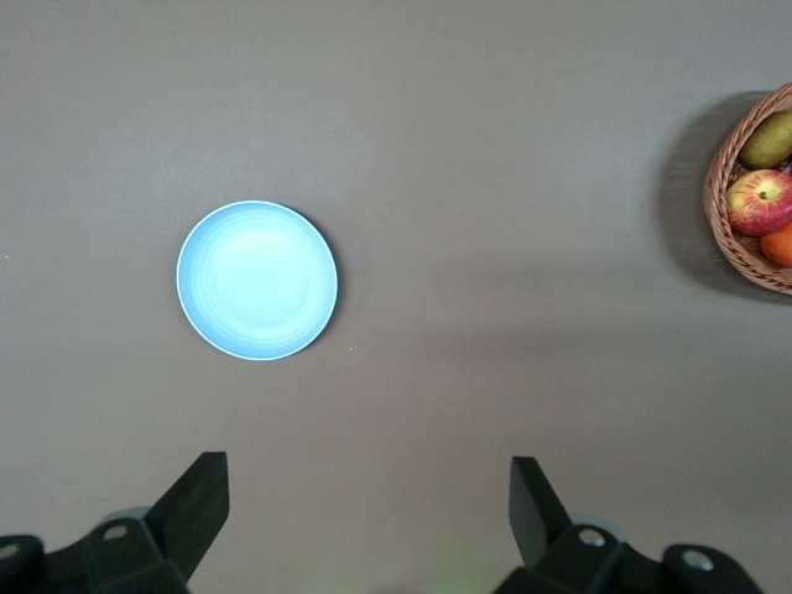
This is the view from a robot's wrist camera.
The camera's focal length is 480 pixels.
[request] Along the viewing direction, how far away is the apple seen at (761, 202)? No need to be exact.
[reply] Approximately 53 cm.
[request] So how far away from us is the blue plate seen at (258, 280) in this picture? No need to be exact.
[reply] Approximately 61 cm.
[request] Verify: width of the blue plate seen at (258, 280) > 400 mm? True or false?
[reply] False.
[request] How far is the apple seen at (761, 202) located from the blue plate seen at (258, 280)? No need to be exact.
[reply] Approximately 59 cm.
